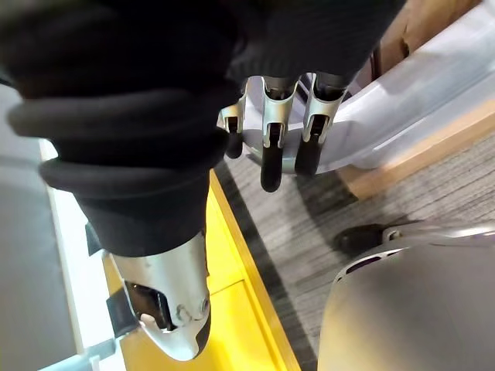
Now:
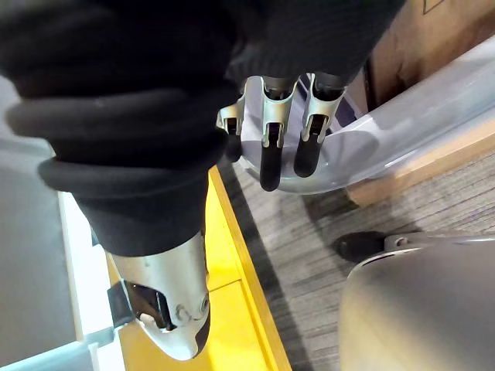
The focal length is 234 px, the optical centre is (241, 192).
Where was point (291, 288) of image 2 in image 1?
[295, 287]
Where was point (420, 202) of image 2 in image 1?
[418, 191]
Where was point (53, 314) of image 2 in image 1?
[52, 328]
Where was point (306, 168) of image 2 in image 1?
moved
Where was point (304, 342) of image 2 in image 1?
[310, 340]
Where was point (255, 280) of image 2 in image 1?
[258, 280]
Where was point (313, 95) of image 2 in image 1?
on the gripper
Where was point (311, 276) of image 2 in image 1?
[313, 273]
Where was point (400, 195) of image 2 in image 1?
[398, 185]
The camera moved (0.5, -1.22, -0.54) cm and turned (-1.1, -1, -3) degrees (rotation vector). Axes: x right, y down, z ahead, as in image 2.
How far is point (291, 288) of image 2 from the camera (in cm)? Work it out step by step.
In image 1: (295, 287)
Lens distortion: small
With the camera's turn undone = (295, 287) rotated by (1.1, 1, 3) degrees = (294, 285)
Parallax in x = 294 - 291 = 3 px, too small to triangulate
Depth by eye ≈ 64.4 cm
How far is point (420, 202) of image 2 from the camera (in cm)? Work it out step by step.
In image 1: (418, 191)
Lens distortion: small
With the camera's turn undone = (418, 191) rotated by (1.1, 1, 3) degrees = (424, 196)
Parallax in y = 196 - 202 = -6 px, too small to triangulate
Depth by eye ≈ 51.4 cm
